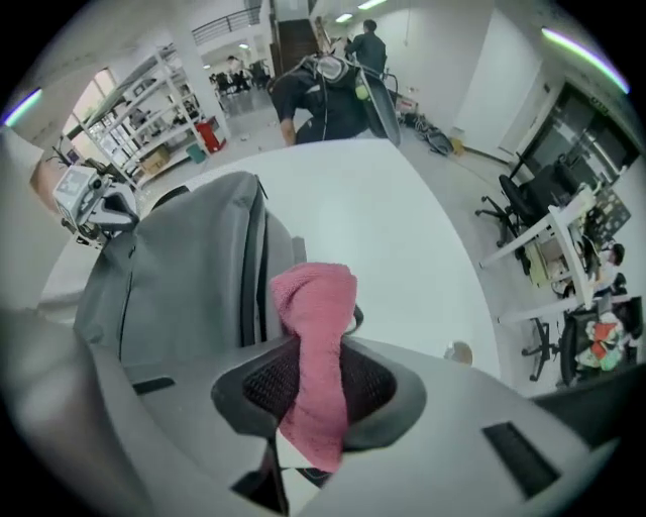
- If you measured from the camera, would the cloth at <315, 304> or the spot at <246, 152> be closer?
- the cloth at <315, 304>
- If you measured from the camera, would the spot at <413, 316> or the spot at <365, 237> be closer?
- the spot at <413, 316>
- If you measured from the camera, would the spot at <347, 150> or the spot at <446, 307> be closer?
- the spot at <446, 307>
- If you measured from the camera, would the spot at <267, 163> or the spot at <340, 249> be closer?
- the spot at <340, 249>
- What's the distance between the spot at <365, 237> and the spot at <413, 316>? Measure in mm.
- 128 millimeters
